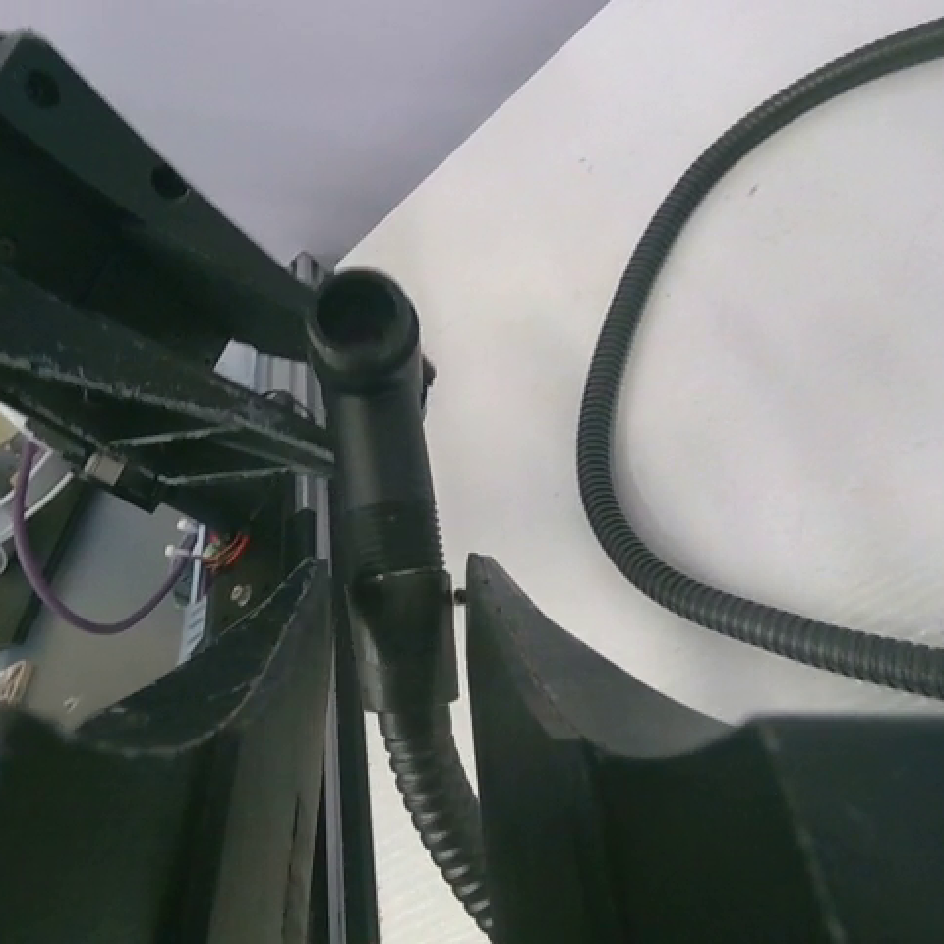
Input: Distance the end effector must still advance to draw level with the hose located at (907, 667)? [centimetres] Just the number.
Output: 0.9
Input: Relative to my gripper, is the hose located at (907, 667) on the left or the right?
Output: right
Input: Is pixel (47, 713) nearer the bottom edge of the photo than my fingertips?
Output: yes
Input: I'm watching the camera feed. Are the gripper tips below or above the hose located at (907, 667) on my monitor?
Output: above
